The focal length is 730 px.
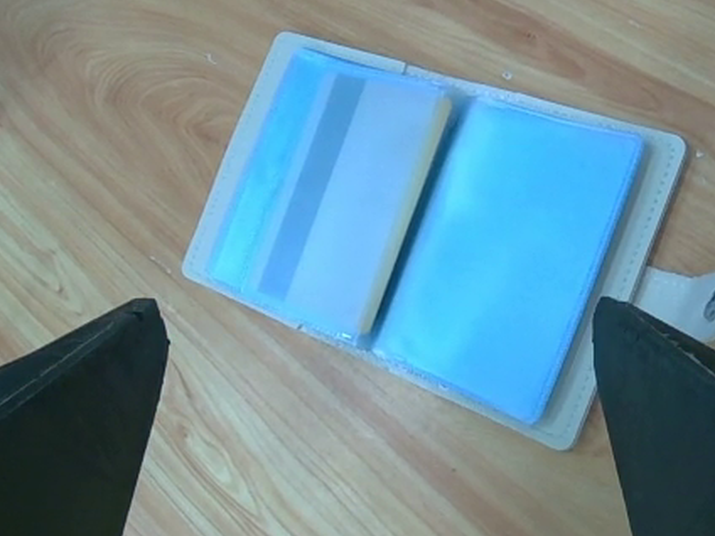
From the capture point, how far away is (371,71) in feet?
0.85

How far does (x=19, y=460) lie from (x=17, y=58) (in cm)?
30.7

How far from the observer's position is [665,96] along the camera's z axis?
0.747ft

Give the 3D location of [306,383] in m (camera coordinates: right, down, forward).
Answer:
(-0.018, 0.041, 0.263)

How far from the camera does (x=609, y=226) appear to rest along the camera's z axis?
21.9cm

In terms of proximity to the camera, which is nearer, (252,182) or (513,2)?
(513,2)

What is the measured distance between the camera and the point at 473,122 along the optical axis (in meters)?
0.24

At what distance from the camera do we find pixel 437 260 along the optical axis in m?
0.24

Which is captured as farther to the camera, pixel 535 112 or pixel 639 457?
pixel 535 112

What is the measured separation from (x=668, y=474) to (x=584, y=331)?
0.12m

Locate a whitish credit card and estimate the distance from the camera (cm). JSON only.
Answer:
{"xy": [353, 206], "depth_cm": 25.4}

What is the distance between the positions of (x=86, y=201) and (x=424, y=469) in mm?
185

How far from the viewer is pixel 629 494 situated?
12.8cm

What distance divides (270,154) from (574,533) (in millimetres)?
166

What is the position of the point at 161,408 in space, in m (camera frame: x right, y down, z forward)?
(-0.076, 0.054, 0.286)

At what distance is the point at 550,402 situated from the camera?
22.4 cm

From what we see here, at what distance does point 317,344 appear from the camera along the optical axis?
26.3cm

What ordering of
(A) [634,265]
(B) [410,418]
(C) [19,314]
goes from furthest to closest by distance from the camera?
(C) [19,314]
(B) [410,418]
(A) [634,265]
